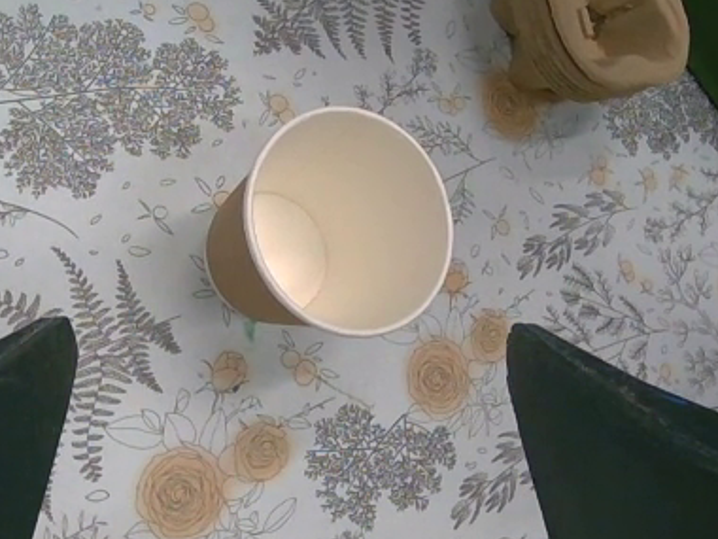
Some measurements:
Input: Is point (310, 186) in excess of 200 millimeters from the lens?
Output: yes
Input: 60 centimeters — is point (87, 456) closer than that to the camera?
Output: yes
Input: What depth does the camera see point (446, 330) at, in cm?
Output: 40.4 centimeters
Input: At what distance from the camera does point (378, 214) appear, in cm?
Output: 32.8 centimeters
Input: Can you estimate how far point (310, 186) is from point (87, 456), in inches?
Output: 6.1 inches
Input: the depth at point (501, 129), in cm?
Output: 44.6 centimeters
